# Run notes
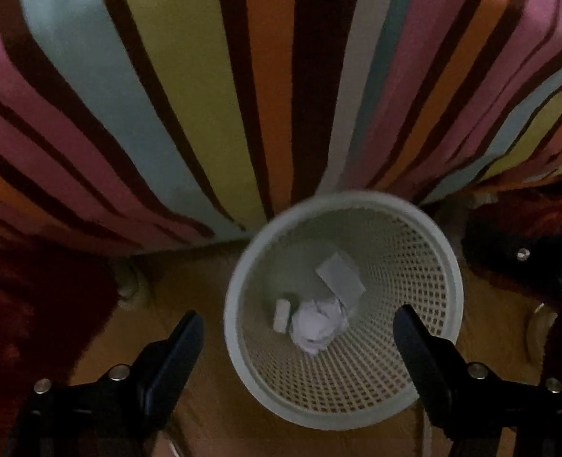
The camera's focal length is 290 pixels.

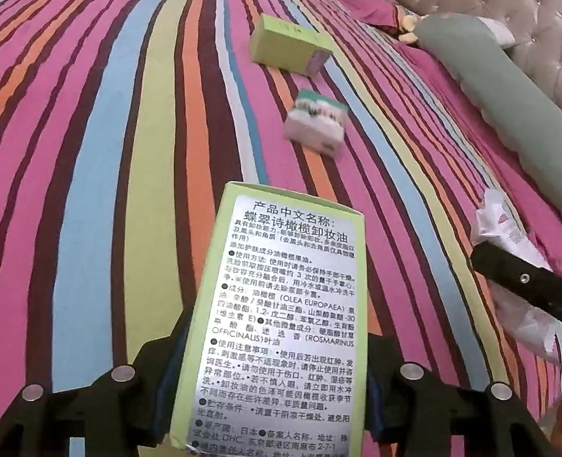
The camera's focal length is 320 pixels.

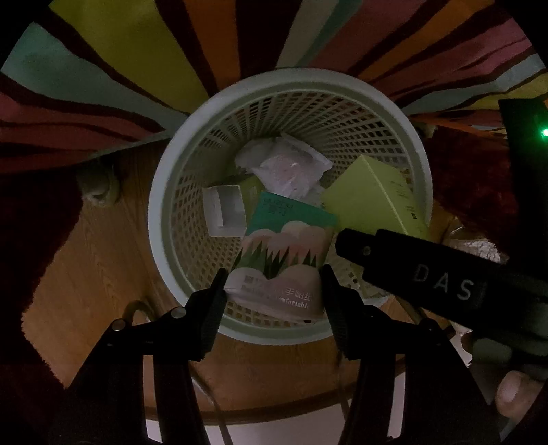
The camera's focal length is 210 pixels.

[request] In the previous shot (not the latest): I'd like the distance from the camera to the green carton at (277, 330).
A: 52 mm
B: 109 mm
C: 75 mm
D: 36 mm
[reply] C
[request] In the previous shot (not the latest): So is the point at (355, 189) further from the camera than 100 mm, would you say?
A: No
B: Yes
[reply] B
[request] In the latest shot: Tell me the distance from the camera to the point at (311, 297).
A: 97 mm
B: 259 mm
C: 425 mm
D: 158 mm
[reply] A
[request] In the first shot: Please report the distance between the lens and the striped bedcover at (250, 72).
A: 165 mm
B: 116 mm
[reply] B
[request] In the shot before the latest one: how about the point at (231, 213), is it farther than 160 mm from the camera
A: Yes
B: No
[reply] B
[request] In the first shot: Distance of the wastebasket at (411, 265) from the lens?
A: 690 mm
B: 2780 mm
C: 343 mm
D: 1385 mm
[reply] C
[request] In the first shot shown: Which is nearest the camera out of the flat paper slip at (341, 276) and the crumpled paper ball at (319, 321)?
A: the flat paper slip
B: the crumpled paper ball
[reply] B
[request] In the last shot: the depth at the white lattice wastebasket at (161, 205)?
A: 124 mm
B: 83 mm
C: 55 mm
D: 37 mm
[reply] A
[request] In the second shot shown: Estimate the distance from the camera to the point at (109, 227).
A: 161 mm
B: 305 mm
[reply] A
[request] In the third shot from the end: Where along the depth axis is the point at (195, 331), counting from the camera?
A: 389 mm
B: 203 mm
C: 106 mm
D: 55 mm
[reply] C
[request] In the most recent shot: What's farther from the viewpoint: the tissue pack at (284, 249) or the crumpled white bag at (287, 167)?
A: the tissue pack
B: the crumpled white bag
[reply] B
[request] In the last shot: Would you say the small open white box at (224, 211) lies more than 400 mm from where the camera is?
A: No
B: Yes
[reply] A
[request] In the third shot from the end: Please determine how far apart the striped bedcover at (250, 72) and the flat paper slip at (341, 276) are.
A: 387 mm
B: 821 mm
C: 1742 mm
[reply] A
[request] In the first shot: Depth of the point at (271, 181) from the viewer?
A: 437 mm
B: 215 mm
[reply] B
